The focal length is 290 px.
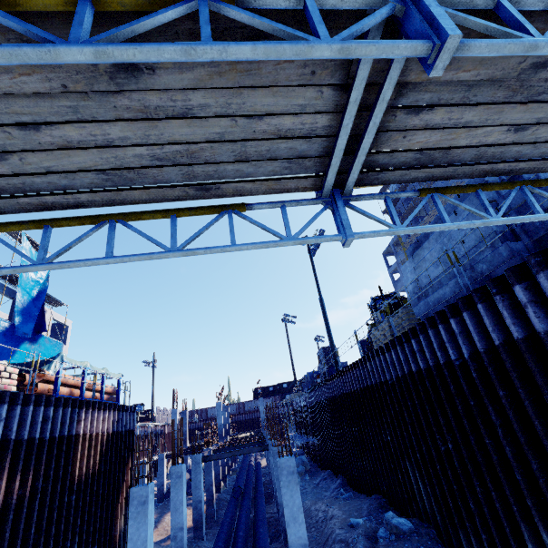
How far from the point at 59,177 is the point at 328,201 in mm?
2175

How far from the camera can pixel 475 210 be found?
2.78 m

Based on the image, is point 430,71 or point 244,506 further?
point 244,506

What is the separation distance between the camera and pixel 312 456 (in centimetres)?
2757

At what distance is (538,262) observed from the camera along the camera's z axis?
4899 millimetres

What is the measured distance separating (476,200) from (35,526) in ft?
49.8

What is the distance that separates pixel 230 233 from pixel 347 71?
55.4 inches

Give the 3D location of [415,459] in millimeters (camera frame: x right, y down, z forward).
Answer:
(4742, 6185, 9489)

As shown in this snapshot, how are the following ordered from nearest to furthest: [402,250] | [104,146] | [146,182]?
[104,146] → [146,182] → [402,250]

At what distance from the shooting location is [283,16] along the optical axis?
1.52m

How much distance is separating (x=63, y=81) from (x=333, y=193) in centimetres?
205

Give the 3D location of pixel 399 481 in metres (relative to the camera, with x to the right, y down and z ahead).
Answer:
(4.80, 7.90, 10.84)

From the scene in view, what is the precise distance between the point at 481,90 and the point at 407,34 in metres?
1.03

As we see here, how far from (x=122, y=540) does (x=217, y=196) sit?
1825cm

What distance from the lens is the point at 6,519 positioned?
7.58 meters

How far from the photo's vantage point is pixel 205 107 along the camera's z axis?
188 cm

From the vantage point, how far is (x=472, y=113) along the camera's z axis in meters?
2.25

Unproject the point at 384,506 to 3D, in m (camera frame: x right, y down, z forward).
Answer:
(4.59, 9.66, 11.79)

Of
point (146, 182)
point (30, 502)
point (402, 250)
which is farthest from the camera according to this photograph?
point (402, 250)

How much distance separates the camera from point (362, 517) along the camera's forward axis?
1163 centimetres

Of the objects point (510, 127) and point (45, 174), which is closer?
point (45, 174)

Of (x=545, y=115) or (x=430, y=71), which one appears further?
(x=545, y=115)

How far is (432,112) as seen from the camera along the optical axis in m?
2.18
